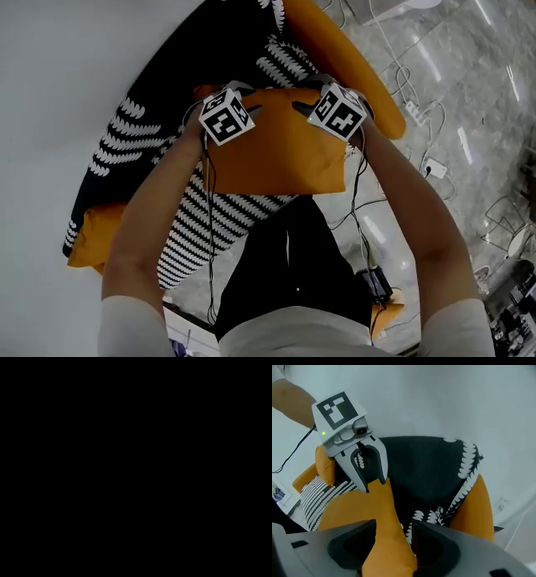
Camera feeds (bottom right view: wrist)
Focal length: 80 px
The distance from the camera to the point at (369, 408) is 33 cm.
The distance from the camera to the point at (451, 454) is 26 cm.
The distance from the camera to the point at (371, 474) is 47 cm.
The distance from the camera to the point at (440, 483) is 31 cm.
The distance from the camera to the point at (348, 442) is 12 cm.
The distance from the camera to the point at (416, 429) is 33 cm.
